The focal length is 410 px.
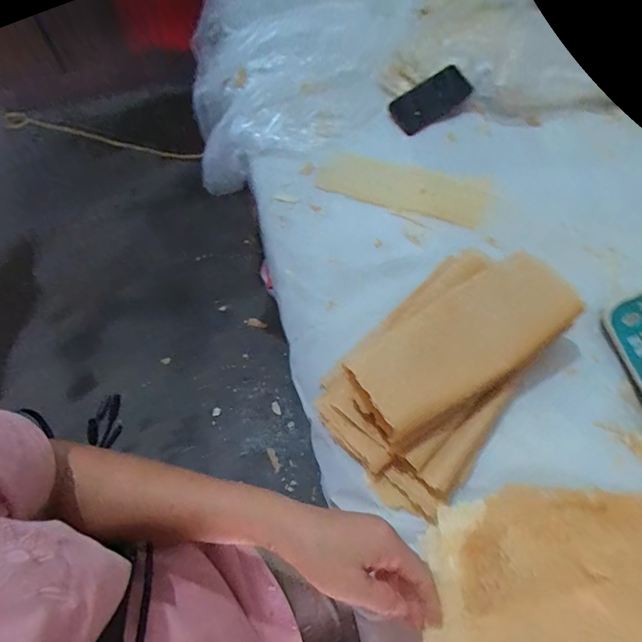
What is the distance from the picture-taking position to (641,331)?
1.676 ft

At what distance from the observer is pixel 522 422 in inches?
19.38

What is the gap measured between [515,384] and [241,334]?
88.0cm

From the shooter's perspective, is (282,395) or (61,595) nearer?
(61,595)

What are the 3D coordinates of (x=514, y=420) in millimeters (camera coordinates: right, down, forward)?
(234, 120, 492)

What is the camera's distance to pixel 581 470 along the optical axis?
1.523ft

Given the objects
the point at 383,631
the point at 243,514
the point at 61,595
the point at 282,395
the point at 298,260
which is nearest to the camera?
the point at 61,595

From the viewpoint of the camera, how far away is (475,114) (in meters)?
0.775

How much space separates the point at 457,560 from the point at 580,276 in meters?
0.462

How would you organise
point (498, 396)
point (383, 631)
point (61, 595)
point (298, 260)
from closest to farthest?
1. point (61, 595)
2. point (383, 631)
3. point (498, 396)
4. point (298, 260)

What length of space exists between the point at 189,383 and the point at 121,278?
0.443m

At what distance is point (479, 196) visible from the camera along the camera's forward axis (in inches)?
26.84

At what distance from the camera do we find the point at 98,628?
0.220 metres

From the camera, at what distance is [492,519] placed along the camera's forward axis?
13.92 inches

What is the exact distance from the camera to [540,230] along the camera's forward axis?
2.146 feet

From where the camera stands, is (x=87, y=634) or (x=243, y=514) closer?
(x=87, y=634)

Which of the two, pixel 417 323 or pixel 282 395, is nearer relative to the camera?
pixel 417 323

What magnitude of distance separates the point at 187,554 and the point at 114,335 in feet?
3.100

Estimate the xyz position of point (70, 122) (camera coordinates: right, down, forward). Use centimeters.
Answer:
(-101.0, -80.2, 163.5)

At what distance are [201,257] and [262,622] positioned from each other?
3.559 feet

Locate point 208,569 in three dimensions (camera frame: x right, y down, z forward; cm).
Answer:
(-11.7, 25.9, 42.3)

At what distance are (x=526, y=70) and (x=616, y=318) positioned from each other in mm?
546

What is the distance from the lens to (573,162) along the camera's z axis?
0.735 meters
